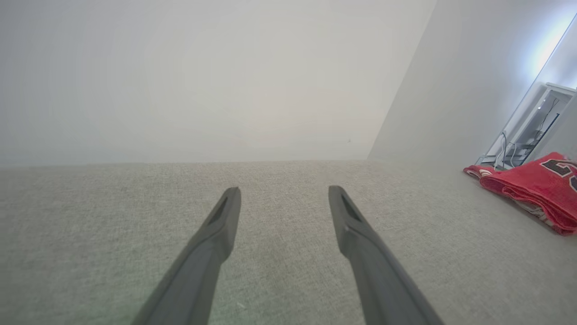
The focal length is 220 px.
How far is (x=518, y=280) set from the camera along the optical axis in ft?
0.551

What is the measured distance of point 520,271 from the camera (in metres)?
0.177
